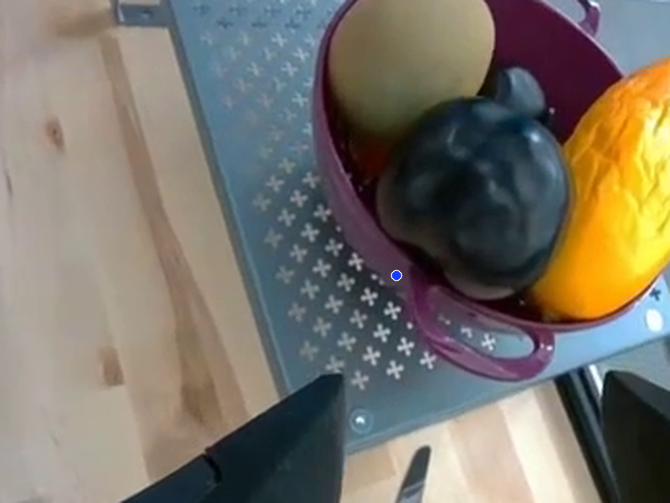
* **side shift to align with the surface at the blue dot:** 2.2 cm to the left
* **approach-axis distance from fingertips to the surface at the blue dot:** 9.1 cm
